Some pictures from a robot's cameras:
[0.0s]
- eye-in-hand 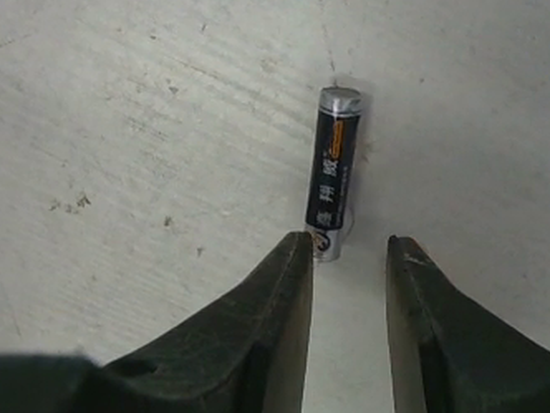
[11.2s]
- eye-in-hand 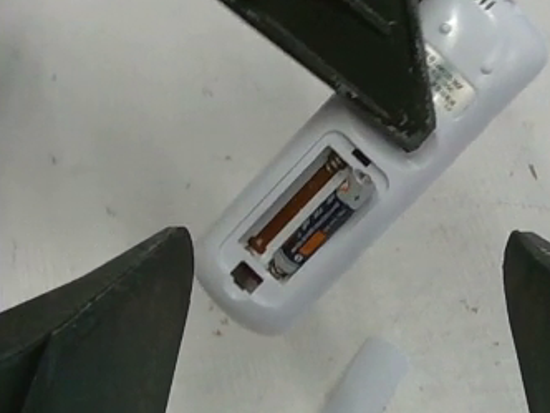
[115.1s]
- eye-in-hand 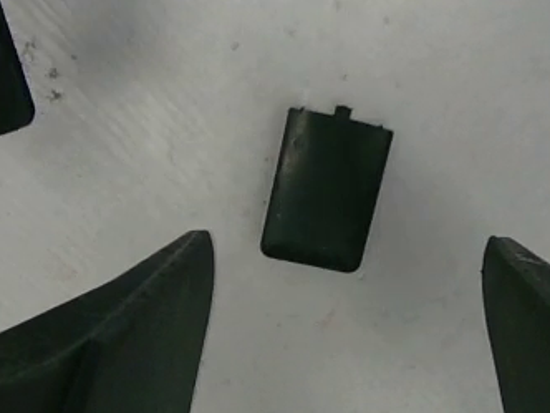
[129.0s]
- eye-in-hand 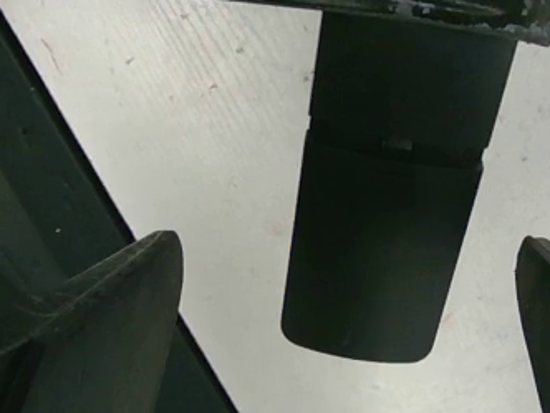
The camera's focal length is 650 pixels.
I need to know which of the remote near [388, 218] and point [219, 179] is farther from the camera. point [219, 179]
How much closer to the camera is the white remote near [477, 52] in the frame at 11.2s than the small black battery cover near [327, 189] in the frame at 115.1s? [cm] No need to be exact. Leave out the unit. 4
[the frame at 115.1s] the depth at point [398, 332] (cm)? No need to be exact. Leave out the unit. 26
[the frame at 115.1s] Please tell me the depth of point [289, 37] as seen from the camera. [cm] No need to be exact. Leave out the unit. 23
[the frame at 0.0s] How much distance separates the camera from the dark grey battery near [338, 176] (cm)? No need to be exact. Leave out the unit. 15
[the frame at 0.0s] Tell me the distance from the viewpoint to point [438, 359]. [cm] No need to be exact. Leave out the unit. 8
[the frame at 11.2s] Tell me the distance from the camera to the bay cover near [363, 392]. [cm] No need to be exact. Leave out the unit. 37
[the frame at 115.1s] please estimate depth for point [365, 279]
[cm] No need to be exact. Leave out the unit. 25
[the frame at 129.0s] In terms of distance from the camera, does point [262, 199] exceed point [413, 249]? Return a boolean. True
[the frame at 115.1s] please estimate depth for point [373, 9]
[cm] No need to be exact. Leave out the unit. 23
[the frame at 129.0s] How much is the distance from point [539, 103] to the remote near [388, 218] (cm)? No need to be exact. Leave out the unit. 20
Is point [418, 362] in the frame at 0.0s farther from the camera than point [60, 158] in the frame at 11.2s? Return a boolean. False
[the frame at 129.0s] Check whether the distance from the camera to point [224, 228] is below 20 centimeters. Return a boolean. False
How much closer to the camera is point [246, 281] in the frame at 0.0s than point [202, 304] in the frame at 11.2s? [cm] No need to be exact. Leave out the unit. 28
